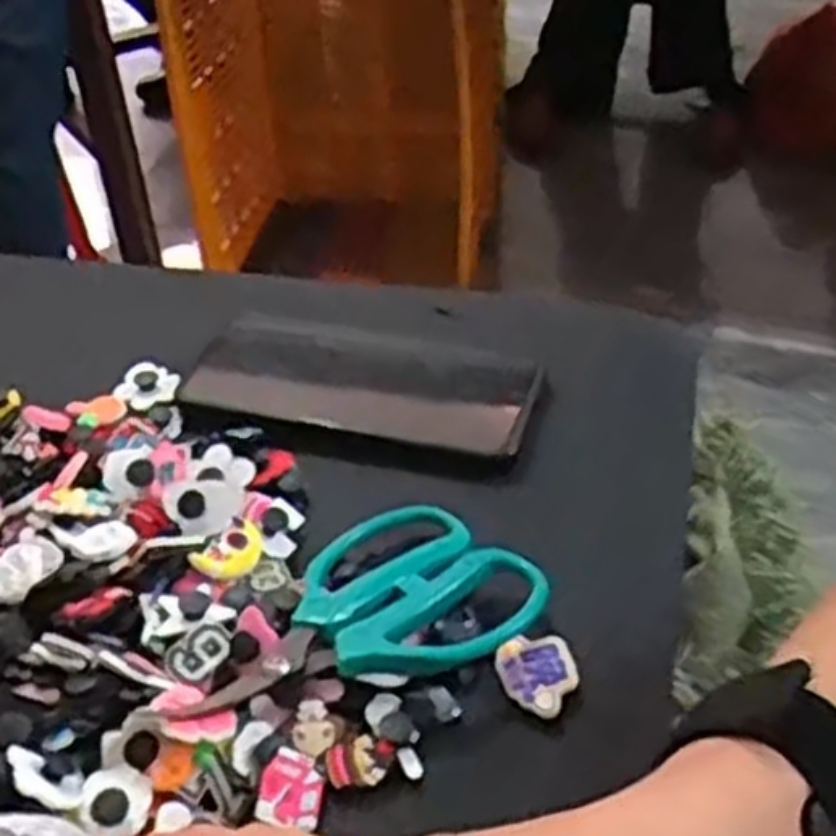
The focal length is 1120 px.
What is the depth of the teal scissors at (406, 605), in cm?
40.6
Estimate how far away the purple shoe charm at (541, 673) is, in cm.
39.4
